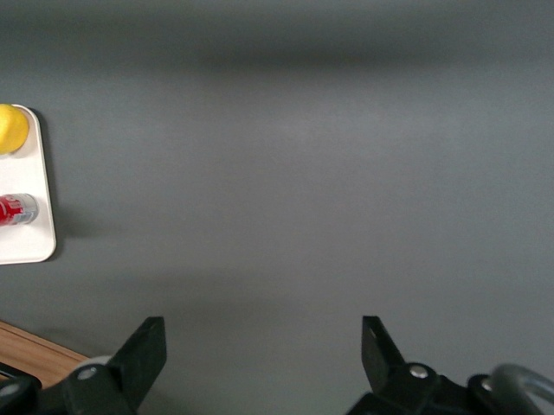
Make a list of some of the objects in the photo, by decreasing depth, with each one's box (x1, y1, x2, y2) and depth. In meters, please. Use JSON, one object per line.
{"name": "brown wooden board", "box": [0, 322, 87, 388], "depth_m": 0.576}
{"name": "white tray", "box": [0, 105, 56, 265], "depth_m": 0.562}
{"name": "yellow lemon", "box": [0, 104, 29, 155], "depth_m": 0.527}
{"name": "red bottle", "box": [0, 194, 38, 227], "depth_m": 0.525}

